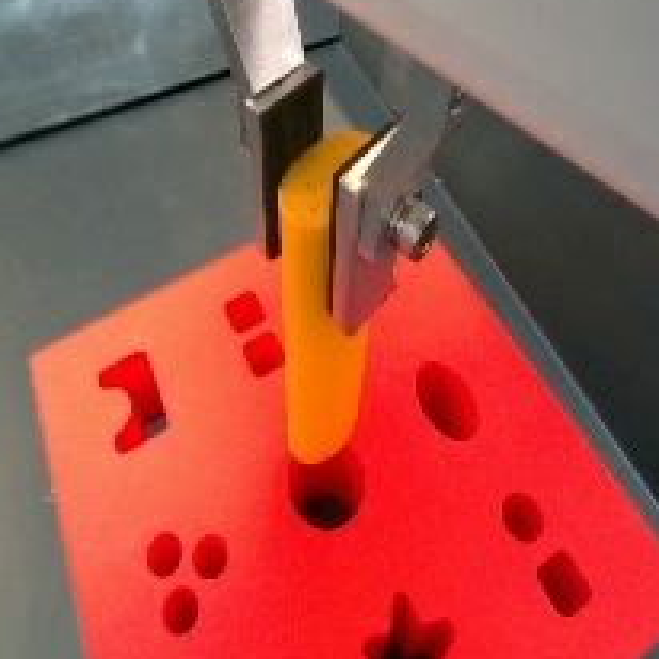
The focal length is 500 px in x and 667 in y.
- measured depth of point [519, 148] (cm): 33
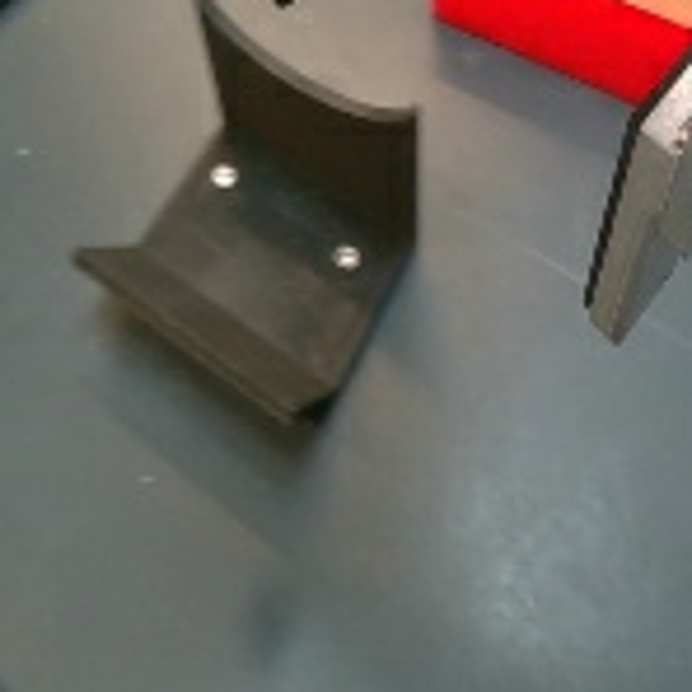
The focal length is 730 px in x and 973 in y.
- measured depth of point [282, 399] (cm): 30
